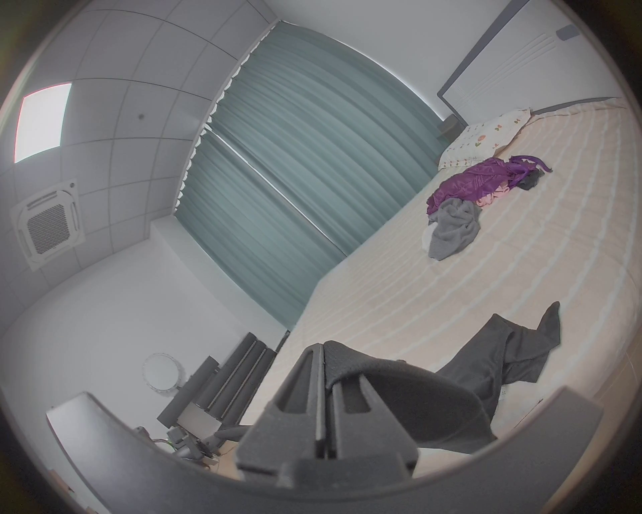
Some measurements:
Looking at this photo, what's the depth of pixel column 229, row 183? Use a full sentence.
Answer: The distance from the camera to pixel column 229, row 183 is 1951mm.
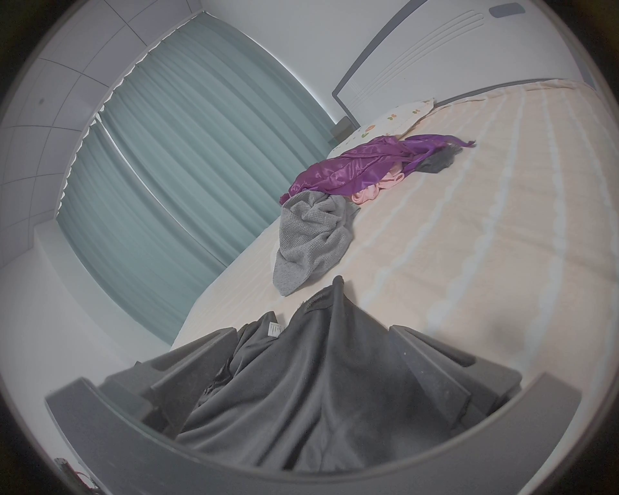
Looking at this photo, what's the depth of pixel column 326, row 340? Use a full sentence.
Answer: The distance from the camera to pixel column 326, row 340 is 161mm.
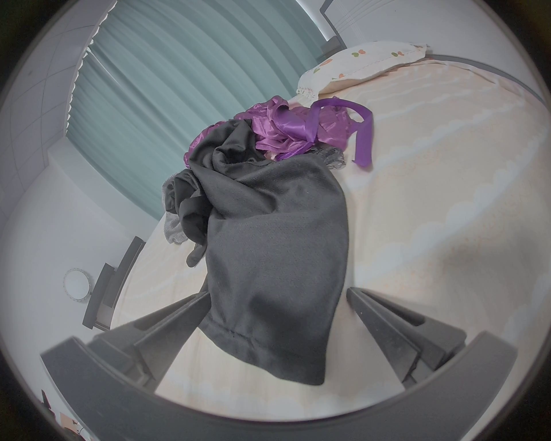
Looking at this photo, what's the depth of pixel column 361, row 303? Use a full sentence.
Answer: The distance from the camera to pixel column 361, row 303 is 64mm.
